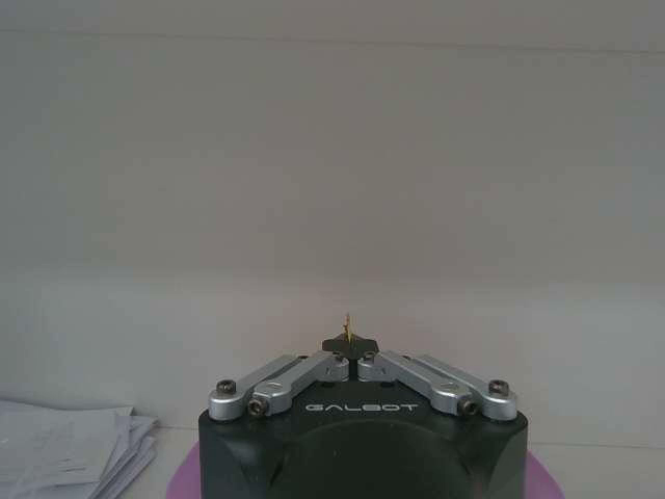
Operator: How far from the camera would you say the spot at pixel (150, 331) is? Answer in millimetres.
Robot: About 366 mm.
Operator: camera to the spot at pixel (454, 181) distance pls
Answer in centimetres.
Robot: Roughly 33.5 cm.
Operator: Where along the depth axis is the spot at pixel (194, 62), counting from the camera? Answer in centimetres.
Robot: I'd say 32.1 cm.
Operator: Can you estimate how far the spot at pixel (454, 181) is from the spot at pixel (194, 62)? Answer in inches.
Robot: That's roughly 9.0 in.
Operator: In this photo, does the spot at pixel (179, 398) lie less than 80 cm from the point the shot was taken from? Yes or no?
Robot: yes
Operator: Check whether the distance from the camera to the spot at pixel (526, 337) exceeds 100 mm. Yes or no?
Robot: yes
